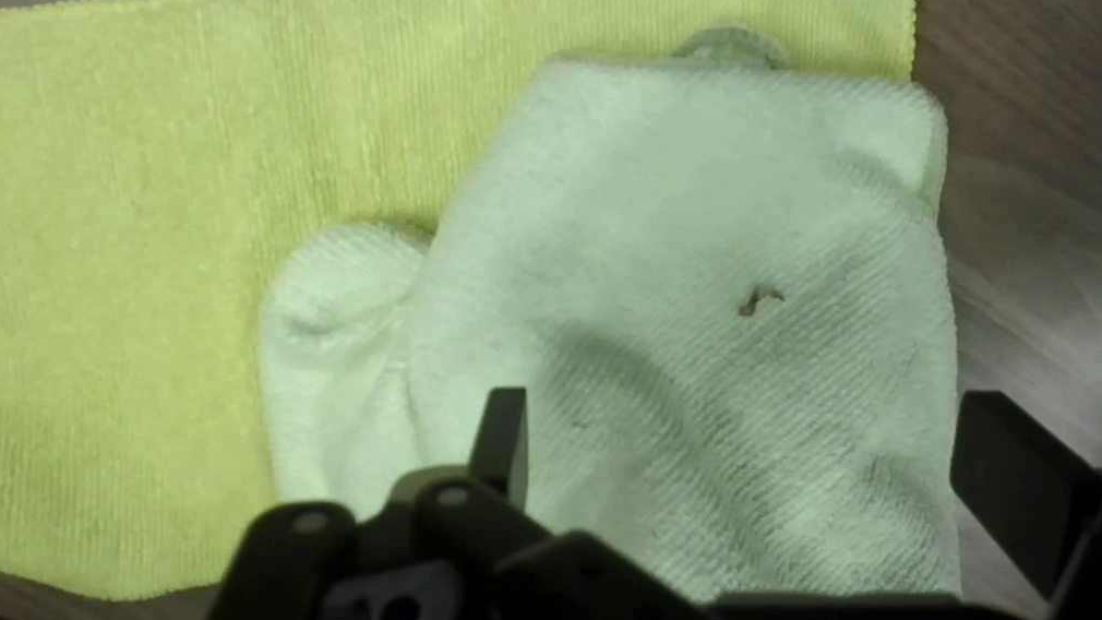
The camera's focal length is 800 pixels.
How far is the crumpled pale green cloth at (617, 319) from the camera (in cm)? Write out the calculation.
Real size: about 18.1 cm
Opposite edges: (260, 330), (953, 309)
Size in pixels = sqrt((953 - 260)^2 + (330 - 309)^2) = 693 px
Distance from the camera = focal length * real size / size in pixels = 800 * 18.1 / 693 = 20.9 cm
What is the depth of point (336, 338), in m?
0.20
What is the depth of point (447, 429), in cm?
18.8
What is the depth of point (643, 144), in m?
0.19
